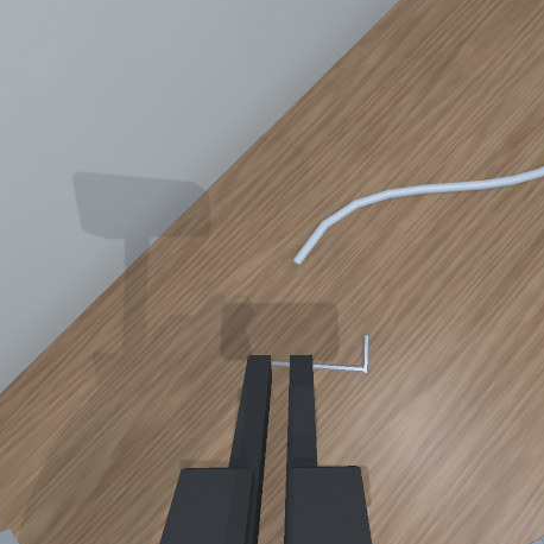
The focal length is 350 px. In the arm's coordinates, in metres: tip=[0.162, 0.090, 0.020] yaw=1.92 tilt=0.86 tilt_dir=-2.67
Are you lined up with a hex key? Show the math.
Hex key: at (337, 366)
Spot straight below the gripper: (309, 373)
Error right in the image ≈ 0.019 m
Error up in the image ≈ 0.004 m
Image right, in the arm's axes = (cos(yaw), sin(yaw)) = (cos(1.92), sin(1.92)) = (-0.342, 0.940)
Image up, in the arm's axes = (-sin(yaw), cos(yaw)) = (-0.940, -0.342)
Move = error right × image right + error up × image up = 0.019 × (-0.342, 0.940) + 0.004 × (-0.940, -0.342) = (-0.010, 0.016) m
New position = tip + move = (0.162, 0.090) + (-0.010, 0.016) = (0.152, 0.106) m
Length of the move = √((-0.010)² + 0.016²) = 0.019 m
Lined up (within 0.02 m)? 0.019 < 0.02, so yes
